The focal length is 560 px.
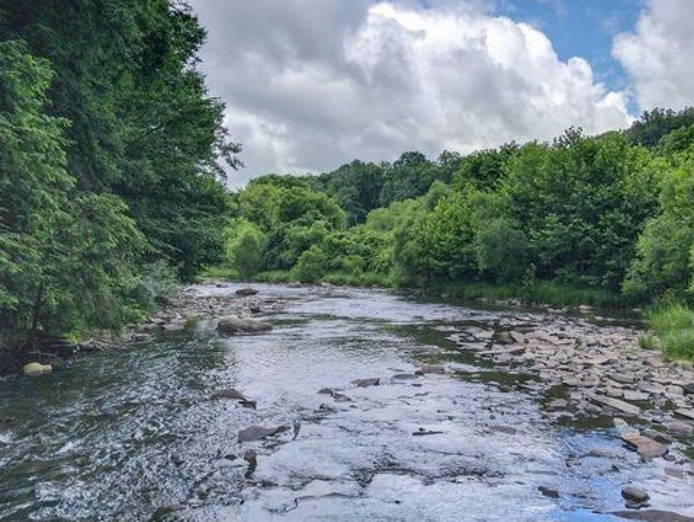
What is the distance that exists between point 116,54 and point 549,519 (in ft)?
64.1

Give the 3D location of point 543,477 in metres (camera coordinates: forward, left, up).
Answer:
(8.75, -3.12, -3.42)

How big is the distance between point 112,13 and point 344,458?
13396 mm

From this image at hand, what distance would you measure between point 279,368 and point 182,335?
8277 mm

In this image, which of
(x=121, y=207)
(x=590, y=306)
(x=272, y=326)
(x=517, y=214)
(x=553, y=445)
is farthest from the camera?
(x=517, y=214)

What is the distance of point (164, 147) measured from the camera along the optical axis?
25549 mm

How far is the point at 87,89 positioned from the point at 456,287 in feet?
145

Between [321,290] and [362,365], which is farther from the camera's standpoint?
[321,290]

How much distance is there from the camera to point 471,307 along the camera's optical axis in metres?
40.6

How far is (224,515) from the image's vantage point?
7.40m

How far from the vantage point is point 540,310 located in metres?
38.7

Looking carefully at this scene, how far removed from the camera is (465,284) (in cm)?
5556

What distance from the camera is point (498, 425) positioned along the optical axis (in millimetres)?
11421

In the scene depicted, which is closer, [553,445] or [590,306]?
[553,445]

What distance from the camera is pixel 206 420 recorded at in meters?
11.5

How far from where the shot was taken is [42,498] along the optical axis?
7.78 meters

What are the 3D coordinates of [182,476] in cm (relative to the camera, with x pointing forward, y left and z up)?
(867, 249, -327)

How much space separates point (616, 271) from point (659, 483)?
37.3 metres

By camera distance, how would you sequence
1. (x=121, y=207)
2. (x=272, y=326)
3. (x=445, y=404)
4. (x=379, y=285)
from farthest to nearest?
(x=379, y=285)
(x=272, y=326)
(x=121, y=207)
(x=445, y=404)

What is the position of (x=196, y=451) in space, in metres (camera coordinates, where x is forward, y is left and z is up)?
(9.71, 2.55, -3.24)

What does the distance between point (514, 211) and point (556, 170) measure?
5594mm

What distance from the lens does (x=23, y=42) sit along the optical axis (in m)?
13.0
